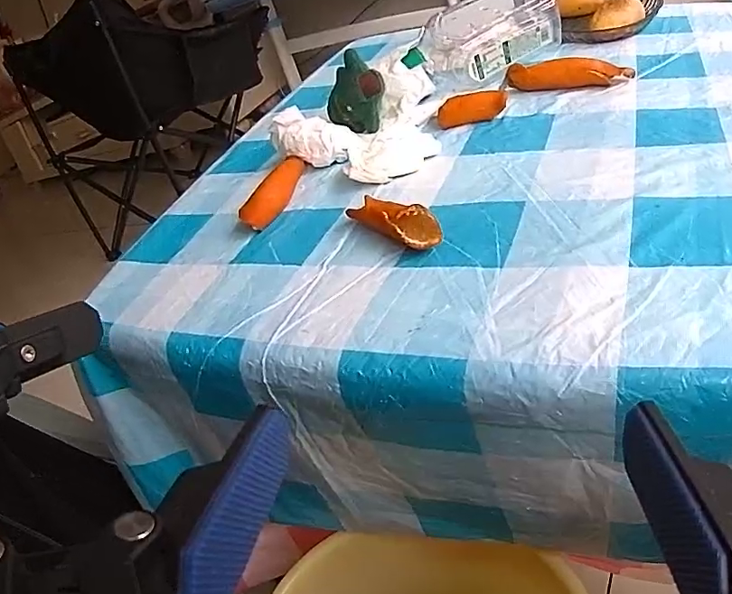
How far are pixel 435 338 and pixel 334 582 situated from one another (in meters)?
0.243

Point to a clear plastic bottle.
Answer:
[492,29]

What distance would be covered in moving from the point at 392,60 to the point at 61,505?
16.02 inches

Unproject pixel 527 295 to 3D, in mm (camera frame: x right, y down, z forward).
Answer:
(65, 0, 220)

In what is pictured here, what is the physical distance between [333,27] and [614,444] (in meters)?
1.759

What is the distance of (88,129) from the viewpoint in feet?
6.531

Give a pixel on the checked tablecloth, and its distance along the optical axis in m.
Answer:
(637, 245), 0.220 m

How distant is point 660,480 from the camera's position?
0.086m

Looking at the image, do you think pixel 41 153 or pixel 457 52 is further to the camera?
pixel 41 153

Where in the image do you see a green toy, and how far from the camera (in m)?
(357, 97), 0.381 m

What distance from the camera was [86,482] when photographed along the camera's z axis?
376 millimetres

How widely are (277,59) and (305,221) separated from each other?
153.2cm

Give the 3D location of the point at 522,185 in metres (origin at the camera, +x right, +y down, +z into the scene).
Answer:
(0.084, -0.061, 0.288)

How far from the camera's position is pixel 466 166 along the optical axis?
1.065ft

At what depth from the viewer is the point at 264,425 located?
106 mm

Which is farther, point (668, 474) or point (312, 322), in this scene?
point (312, 322)

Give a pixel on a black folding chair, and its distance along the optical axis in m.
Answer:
(140,74), 1.036 m

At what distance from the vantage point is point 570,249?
9.16 inches

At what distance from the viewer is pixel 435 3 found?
147.2cm

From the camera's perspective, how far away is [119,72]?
991 mm
